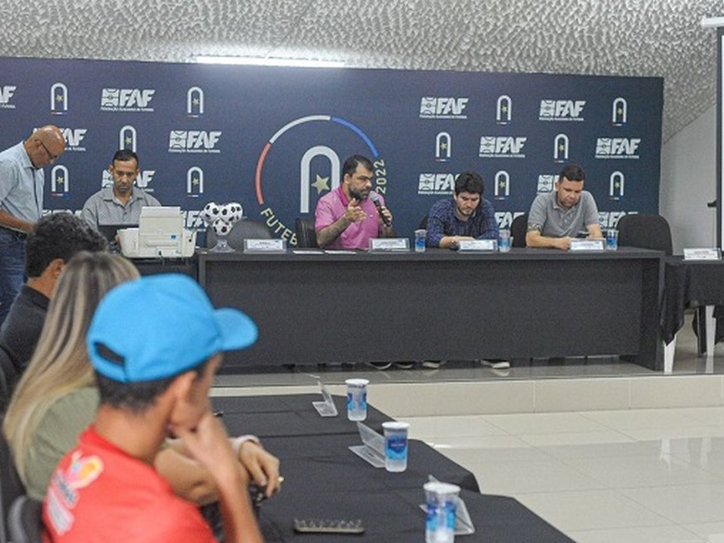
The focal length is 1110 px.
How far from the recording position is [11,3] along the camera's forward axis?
7459mm

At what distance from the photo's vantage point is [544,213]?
268 inches

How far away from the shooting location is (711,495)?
436cm

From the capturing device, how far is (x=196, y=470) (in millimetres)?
1717

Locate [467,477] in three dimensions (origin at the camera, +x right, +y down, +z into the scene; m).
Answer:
(0.23, 0.46, 2.45)

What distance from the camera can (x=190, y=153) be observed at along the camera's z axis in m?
8.27

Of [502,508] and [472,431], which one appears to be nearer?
[502,508]

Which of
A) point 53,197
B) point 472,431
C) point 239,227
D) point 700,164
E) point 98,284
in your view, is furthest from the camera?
point 700,164

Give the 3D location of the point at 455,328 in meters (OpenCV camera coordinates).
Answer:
(0.54, 0.33, 6.35)

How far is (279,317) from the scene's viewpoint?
6.12 m

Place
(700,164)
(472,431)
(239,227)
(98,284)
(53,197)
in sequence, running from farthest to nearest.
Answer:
(700,164) → (53,197) → (239,227) → (472,431) → (98,284)

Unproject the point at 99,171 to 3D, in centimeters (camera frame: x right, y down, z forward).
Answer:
(-192, -73, 811)

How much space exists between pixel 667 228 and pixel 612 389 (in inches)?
59.7

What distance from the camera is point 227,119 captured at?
8.35 meters

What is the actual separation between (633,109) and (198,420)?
8238 millimetres

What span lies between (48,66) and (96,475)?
700cm

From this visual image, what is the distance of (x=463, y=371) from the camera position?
638 cm

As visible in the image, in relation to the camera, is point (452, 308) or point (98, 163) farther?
point (98, 163)

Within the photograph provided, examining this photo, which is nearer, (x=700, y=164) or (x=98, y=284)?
(x=98, y=284)

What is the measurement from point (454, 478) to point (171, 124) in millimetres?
6203

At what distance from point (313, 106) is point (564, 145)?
6.89 feet

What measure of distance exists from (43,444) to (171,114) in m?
6.54

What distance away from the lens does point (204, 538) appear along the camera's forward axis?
1431 millimetres
